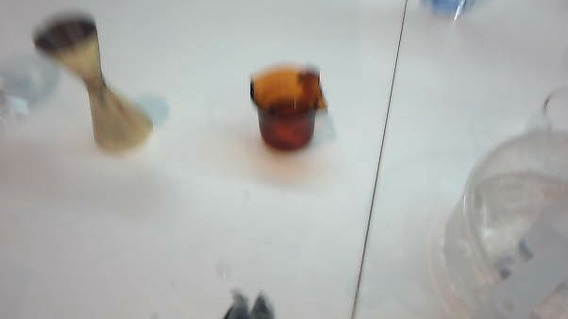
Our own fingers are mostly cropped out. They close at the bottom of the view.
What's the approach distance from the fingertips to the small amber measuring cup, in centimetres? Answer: ~28.5 cm
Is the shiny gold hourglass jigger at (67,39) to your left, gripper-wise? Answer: yes
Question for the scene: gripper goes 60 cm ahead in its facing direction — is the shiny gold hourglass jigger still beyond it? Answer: no
